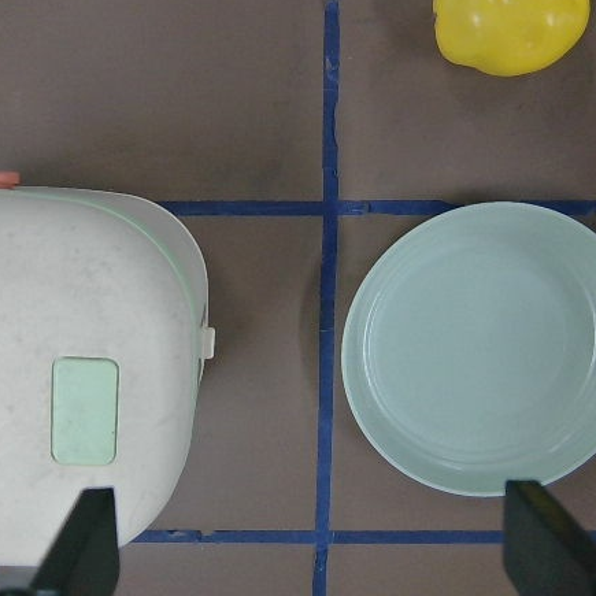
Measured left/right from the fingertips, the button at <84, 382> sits 82 millimetres to the left.
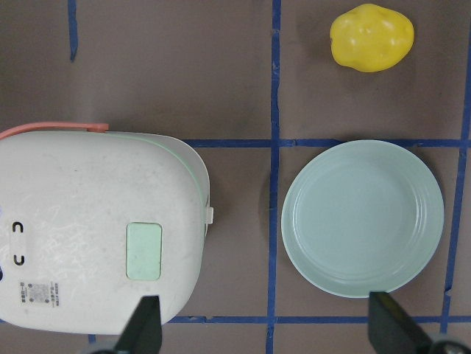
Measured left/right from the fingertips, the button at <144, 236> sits 82 millimetres to the left.
